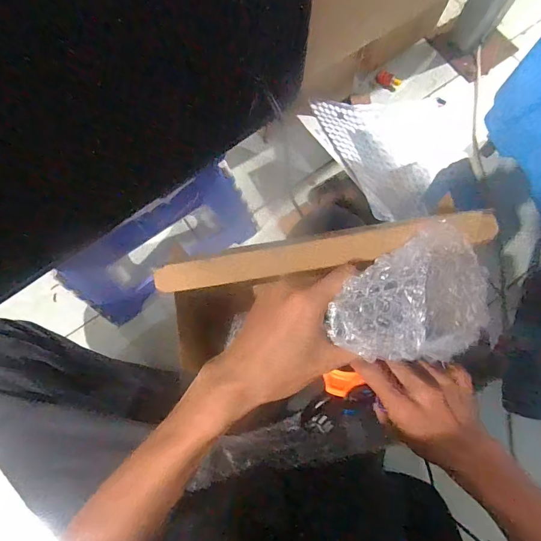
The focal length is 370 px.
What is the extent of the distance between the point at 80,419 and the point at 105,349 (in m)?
0.208

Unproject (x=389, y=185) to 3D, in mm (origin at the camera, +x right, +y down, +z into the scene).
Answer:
(222, -158, 679)

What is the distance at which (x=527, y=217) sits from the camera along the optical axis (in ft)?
2.297

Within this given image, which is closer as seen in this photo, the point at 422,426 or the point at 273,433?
the point at 422,426

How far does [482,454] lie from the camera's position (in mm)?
318

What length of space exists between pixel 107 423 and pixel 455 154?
78.6 centimetres

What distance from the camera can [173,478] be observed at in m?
0.271

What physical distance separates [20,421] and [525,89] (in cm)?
81.1

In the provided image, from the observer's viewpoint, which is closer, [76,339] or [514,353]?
[514,353]

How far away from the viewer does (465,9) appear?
2.374ft

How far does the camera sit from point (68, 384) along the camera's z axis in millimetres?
467

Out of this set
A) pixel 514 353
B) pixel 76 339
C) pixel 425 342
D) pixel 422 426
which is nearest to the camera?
pixel 425 342

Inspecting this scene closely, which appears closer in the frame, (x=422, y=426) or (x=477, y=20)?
(x=422, y=426)

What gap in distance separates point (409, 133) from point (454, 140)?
0.096 metres

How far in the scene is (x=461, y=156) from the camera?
2.462 ft

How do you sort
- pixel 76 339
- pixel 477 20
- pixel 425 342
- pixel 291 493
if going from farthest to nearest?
pixel 477 20
pixel 76 339
pixel 291 493
pixel 425 342

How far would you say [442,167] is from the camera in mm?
738

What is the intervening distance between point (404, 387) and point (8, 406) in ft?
1.455

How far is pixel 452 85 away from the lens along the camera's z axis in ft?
2.562

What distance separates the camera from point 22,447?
1.403 ft

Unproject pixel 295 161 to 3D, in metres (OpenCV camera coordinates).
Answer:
(0.051, -0.223, 0.749)

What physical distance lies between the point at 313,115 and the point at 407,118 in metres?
0.239

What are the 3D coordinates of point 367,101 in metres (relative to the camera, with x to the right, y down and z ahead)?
(0.204, -0.354, 0.767)
